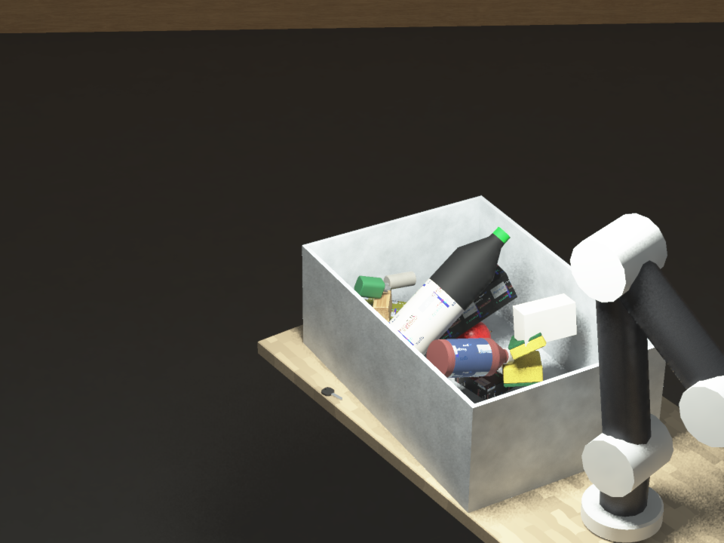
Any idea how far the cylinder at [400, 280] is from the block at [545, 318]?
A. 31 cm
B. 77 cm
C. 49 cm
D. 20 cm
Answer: A
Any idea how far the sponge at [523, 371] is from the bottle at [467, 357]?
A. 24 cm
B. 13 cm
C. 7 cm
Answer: B
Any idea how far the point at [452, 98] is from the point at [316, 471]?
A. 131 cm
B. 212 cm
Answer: B
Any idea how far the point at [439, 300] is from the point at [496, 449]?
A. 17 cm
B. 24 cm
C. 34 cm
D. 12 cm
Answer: C
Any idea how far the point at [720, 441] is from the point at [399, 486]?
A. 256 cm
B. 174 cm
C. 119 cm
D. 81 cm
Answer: B
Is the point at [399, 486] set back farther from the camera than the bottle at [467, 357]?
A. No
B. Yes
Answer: B
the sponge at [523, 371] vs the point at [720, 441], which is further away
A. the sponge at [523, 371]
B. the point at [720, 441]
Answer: A
